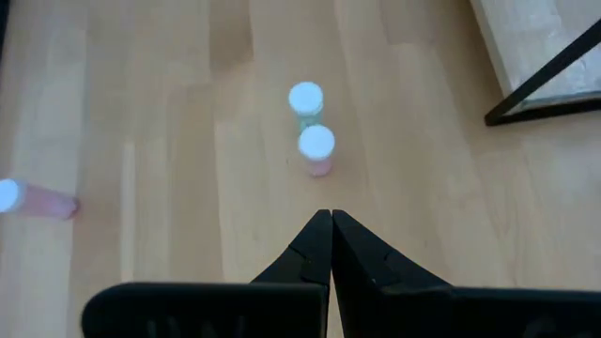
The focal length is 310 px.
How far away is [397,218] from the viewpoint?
0.266m

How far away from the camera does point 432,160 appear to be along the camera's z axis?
0.911 ft

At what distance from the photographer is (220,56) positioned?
32.4 centimetres

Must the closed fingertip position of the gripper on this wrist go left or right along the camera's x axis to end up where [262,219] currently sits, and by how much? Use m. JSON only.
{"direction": "left", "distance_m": 0.047}

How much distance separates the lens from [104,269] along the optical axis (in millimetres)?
272

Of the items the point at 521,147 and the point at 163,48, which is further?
the point at 163,48

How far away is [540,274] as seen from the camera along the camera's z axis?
0.245m

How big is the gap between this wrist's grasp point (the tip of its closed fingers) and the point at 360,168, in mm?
177

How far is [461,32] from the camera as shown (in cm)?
31.1

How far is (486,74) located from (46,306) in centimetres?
46.2

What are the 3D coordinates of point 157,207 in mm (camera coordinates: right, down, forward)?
(-137, 33, 284)

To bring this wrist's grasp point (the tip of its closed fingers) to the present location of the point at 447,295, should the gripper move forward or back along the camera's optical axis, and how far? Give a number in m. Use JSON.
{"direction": "back", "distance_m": 0.075}

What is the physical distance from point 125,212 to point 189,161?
0.249 ft

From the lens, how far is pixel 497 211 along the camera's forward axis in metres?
0.261

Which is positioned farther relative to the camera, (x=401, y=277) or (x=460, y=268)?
(x=460, y=268)

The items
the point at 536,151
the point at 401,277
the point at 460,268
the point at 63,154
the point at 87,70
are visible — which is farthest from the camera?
the point at 87,70

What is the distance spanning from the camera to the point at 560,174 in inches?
10.46

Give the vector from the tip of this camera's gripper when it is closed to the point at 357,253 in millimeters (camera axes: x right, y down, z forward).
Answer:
(3, 0, -38)

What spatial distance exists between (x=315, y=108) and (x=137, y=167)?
0.619 ft

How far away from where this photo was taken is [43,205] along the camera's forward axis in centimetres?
25.4

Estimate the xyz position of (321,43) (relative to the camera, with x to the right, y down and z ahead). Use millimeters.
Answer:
(19, -136, 320)

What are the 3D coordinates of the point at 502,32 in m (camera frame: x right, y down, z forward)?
(0.171, -0.120, 0.257)

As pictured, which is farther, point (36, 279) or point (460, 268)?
point (36, 279)

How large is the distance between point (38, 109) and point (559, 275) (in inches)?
20.53

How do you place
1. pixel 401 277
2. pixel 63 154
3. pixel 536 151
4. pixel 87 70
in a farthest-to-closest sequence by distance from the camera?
pixel 87 70
pixel 63 154
pixel 536 151
pixel 401 277

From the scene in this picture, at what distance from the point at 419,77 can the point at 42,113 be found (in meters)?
0.395

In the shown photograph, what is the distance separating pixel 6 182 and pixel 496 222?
39.9 cm
